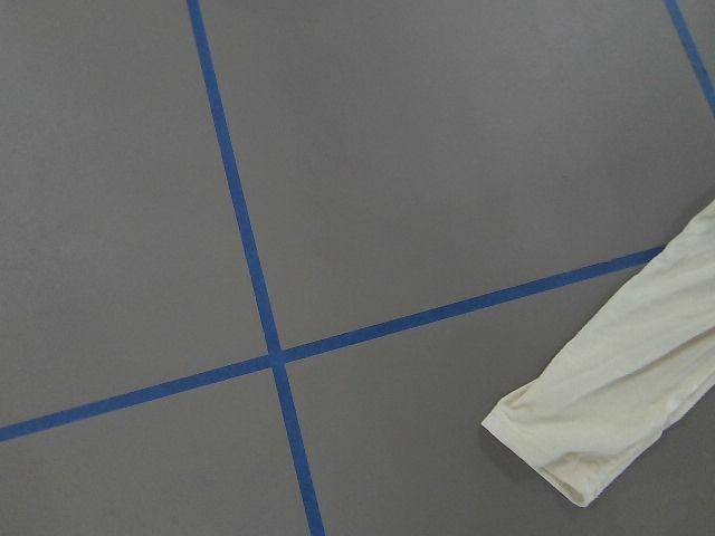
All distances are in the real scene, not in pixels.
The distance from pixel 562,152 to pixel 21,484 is 49 centimetres.
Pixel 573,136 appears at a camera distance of 43 centimetres.
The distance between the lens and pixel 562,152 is 42 centimetres.
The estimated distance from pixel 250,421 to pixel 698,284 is 35 centimetres.
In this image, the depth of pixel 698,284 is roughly 39 centimetres.
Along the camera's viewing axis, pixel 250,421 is 39 centimetres out.
